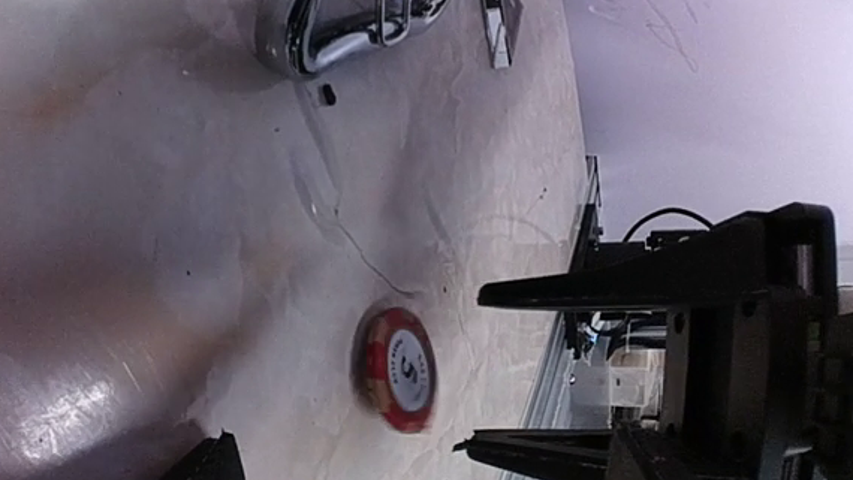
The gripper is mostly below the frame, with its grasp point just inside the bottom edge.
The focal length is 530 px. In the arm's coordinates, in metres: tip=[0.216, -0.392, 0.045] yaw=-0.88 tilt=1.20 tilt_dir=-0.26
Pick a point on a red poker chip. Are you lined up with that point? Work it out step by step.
Red poker chip: at (400, 376)
Spot straight below the gripper: (268, 436)
Offset right in the picture ≈ 0.050 m
Offset up in the picture ≈ 0.007 m
Picture right, in the arm's axes = (cos(yaw), sin(yaw)) = (cos(-0.88), sin(-0.88)) = (0.637, -0.771)
Picture up, in the arm's axes = (-sin(yaw), cos(yaw)) = (0.771, 0.637)
Move = offset right × picture right + offset up × picture up = 0.050 × (0.637, -0.771) + 0.007 × (0.771, 0.637) = (0.037, -0.034) m
New position = tip + move = (0.216, -0.392) + (0.037, -0.034) = (0.253, -0.426) m
Length of the move = √(0.037² + (-0.034)²) = 0.050 m
Lined up (within 0.02 m)? 0.050 ≥ 0.02, so no
